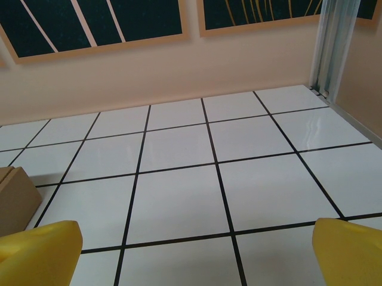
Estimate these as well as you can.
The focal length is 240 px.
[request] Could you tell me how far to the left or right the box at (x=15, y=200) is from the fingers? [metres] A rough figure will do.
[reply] I'd say 0.18 m to the left.
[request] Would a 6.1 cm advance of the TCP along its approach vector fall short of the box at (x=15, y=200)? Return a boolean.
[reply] true
